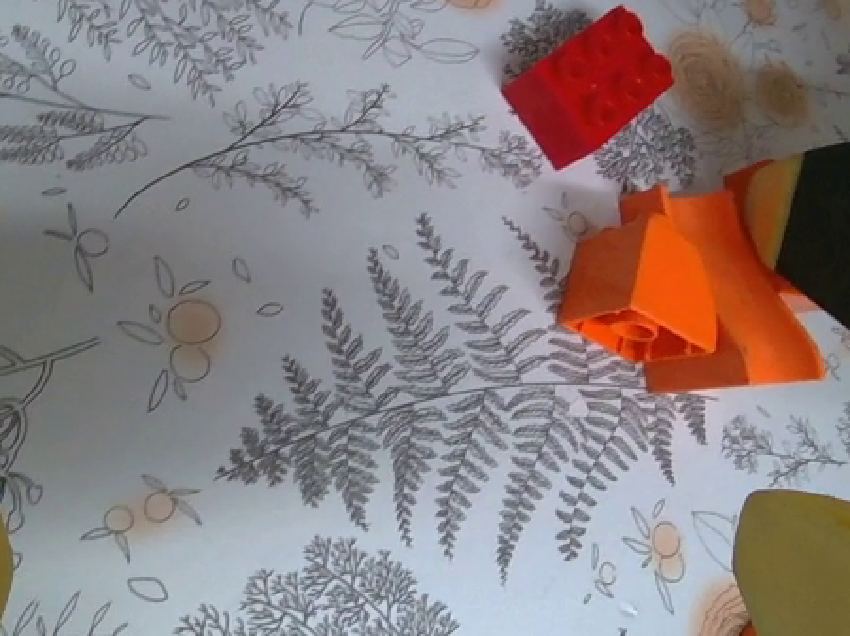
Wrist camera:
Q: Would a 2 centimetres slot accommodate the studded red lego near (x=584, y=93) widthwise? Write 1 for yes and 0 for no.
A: 0
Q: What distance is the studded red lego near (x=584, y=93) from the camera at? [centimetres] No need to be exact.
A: The studded red lego near (x=584, y=93) sits about 22 centimetres away.
